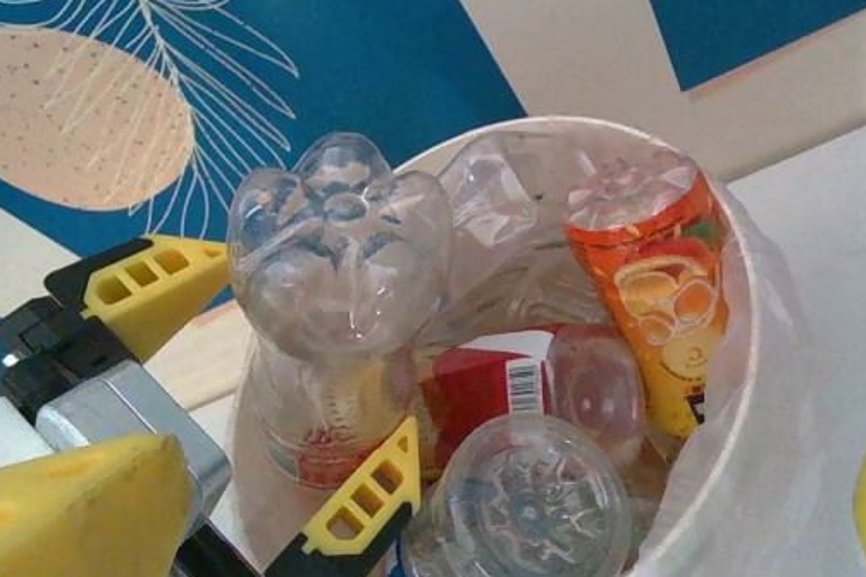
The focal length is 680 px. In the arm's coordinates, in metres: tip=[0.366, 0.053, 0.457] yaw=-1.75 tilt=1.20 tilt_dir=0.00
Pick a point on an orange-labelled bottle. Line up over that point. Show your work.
Orange-labelled bottle: at (653, 283)
Going straight down, the gripper lands: below the picture
Error right in the picture ≈ -0.006 m
Error up in the picture ≈ 0.127 m
Picture right, in the arm's axes = (cos(yaw), sin(yaw)) = (cos(-1.75), sin(-1.75)) = (-0.178, -0.984)
Picture up, in the arm's axes = (-sin(yaw), cos(yaw)) = (0.984, -0.178)
Move = error right · picture right + error up · picture up = -0.006 · (-0.178, -0.984) + 0.127 · (0.984, -0.178) = (0.126, -0.017) m
Goal = tip + move = (0.366, 0.053) + (0.126, -0.017) = (0.492, 0.036) m
Distance to move = √(0.126² + (-0.017)²) = 0.127 m
Lined up to begin with (within 0.02 m)? 0.127 ≥ 0.02, so no
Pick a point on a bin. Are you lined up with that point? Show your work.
Bin: at (748, 383)
Going straight down, the gripper lands: below the picture
Error right in the picture ≈ 0.022 m
Error up in the picture ≈ 0.075 m
Picture right, in the arm's axes = (cos(yaw), sin(yaw)) = (cos(-1.75), sin(-1.75)) = (-0.178, -0.984)
Picture up, in the arm's axes = (-sin(yaw), cos(yaw)) = (0.984, -0.178)
Move = error right · picture right + error up · picture up = 0.022 · (-0.178, -0.984) + 0.075 · (0.984, -0.178) = (0.070, -0.035) m
Goal = tip + move = (0.366, 0.053) + (0.070, -0.035) = (0.436, 0.018) m
Distance to move = √(0.070² + (-0.035)²) = 0.078 m
Lined up (within 0.02 m)? 0.078 ≥ 0.02, so no
